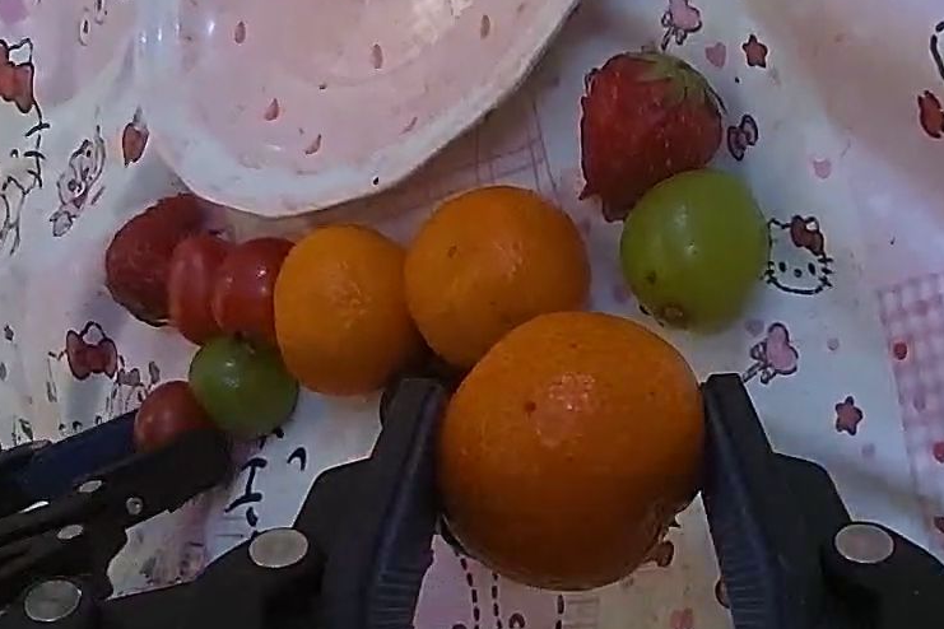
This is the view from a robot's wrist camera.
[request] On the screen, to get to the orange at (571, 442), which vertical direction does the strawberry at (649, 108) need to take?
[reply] down
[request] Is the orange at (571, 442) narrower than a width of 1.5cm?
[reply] No.
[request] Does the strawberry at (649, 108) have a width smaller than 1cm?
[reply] No.
